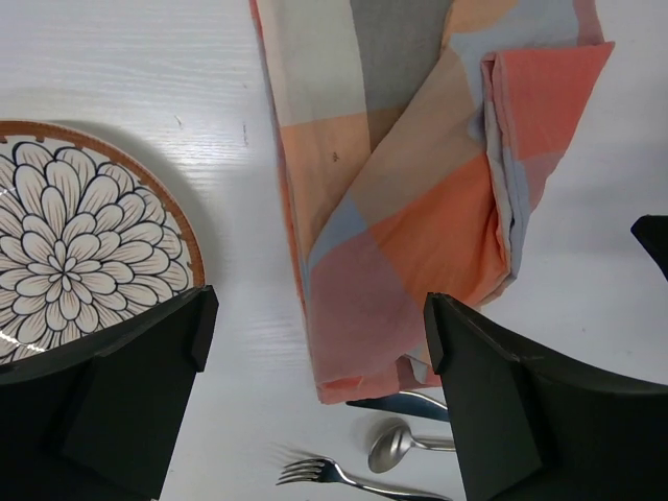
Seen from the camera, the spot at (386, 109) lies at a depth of 0.302 m.
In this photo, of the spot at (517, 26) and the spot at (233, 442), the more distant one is the spot at (233, 442).
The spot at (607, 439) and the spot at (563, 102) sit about 0.296 m from each other.
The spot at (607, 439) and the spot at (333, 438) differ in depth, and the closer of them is the spot at (607, 439).
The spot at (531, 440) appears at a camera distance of 0.074 m.
